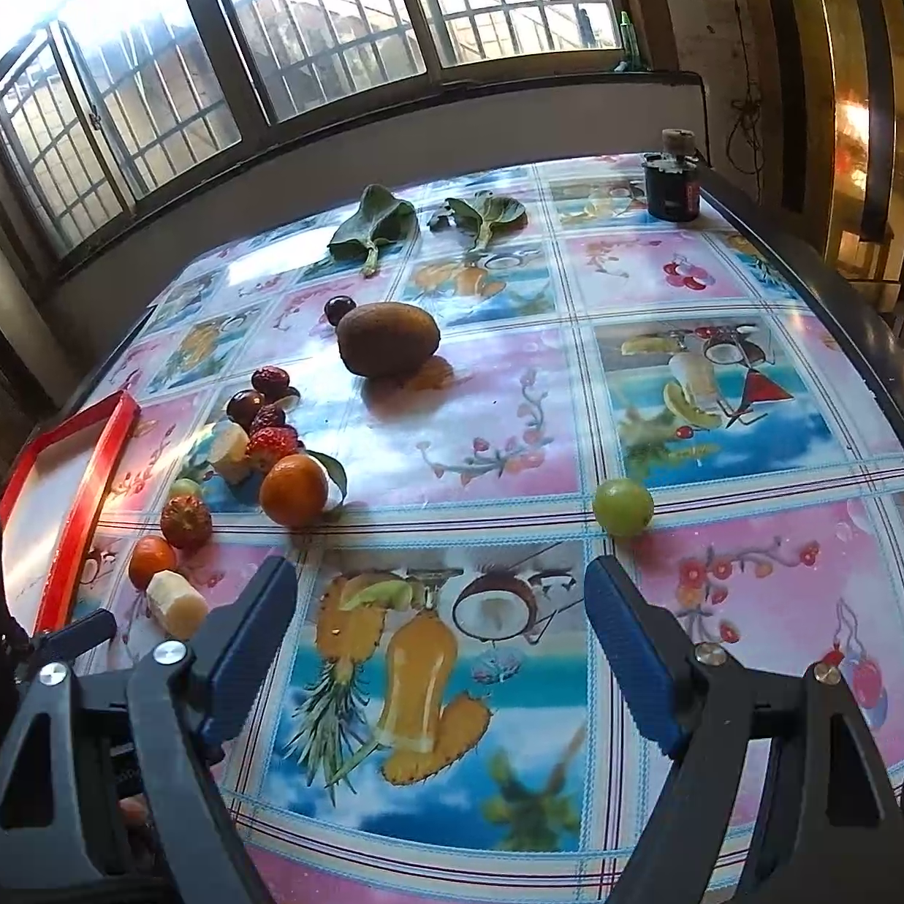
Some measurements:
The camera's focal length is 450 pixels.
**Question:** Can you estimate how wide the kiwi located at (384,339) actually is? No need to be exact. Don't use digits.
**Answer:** six centimetres

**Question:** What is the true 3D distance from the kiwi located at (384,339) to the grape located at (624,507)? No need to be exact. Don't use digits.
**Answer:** seventeen centimetres

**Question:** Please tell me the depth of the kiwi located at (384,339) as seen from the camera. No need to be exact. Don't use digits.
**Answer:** twenty-six centimetres

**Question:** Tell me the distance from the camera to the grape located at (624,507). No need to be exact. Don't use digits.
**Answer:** sixteen centimetres

